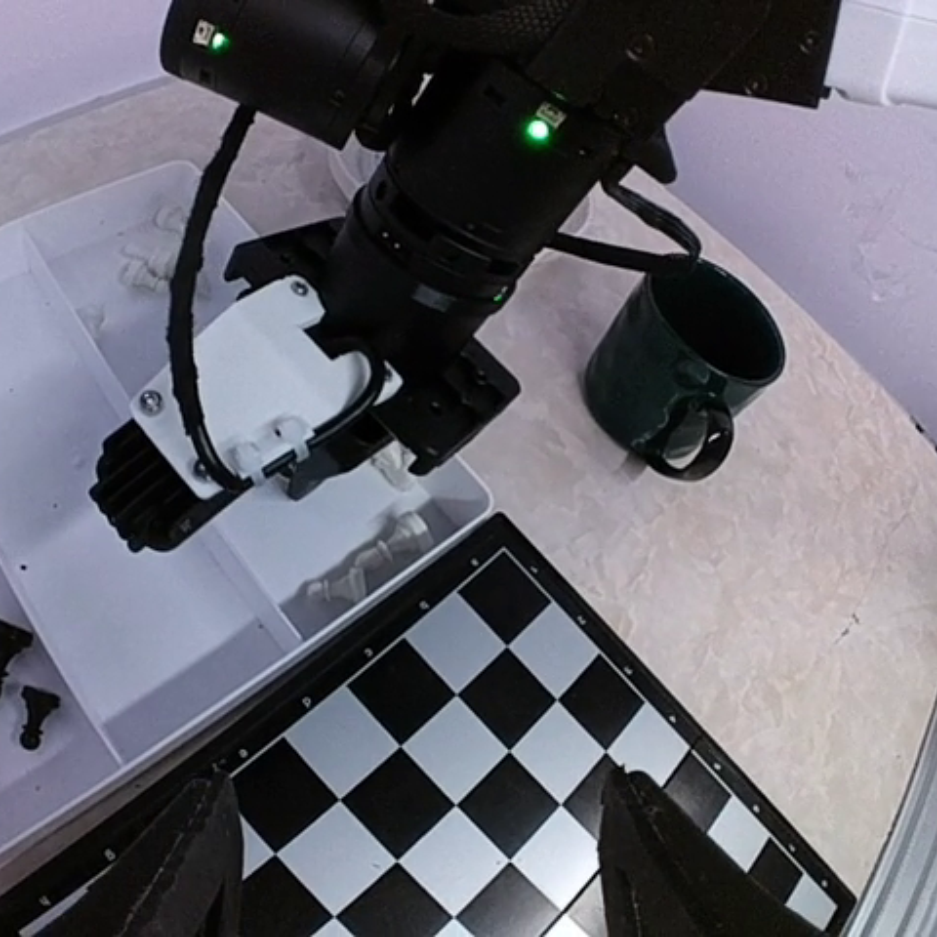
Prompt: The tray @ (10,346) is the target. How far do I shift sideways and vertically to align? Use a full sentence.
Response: 202 millimetres to the left and 9 millimetres up should do it.

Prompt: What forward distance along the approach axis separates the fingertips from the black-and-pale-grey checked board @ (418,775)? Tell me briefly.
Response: Approximately 107 millimetres.

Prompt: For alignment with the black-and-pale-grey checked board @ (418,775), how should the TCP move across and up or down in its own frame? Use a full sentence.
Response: The gripper should go 2 millimetres to the right and 125 millimetres down.

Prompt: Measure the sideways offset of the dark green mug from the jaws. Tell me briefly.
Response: It's 123 millimetres to the right.

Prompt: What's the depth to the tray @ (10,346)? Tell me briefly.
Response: About 306 millimetres from the camera.

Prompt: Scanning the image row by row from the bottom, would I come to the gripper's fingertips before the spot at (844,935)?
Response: No.

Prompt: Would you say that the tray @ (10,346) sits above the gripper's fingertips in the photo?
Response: Yes.

